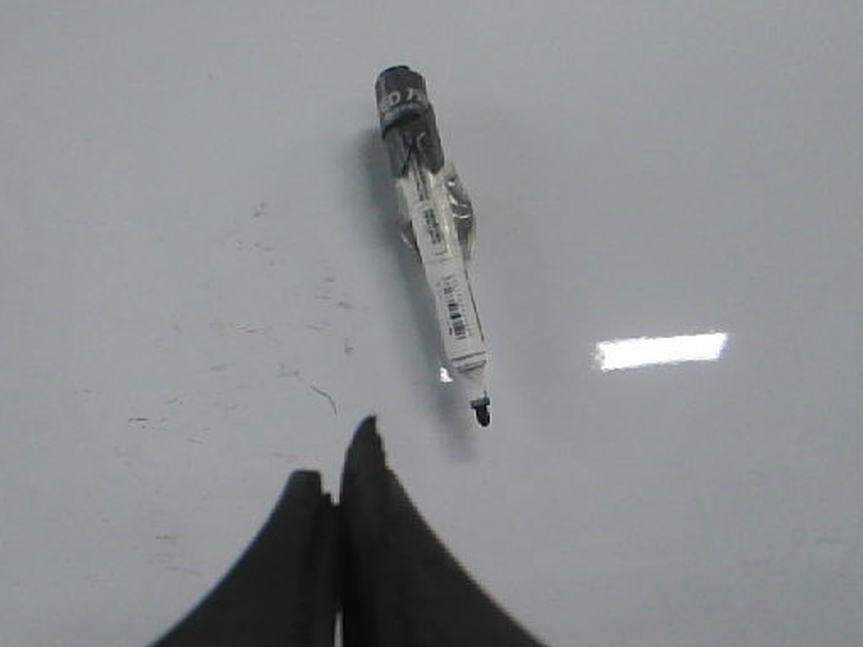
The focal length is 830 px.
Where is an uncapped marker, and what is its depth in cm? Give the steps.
Pixel: (436, 250)
Edge pixels: (403, 67), (483, 426)
Apparent size = √((483 − 403)² + (426 − 67)²) = 368 px
Real size ≈ 13.7 cm
Depth = focal length × real size / apparent size = 830 × 13.7 / 368 = 30.9 cm
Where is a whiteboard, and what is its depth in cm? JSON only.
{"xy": [7, 176], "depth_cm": 34.7}
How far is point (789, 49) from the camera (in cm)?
33.5
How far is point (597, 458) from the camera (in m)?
0.318
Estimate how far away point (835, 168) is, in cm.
32.8
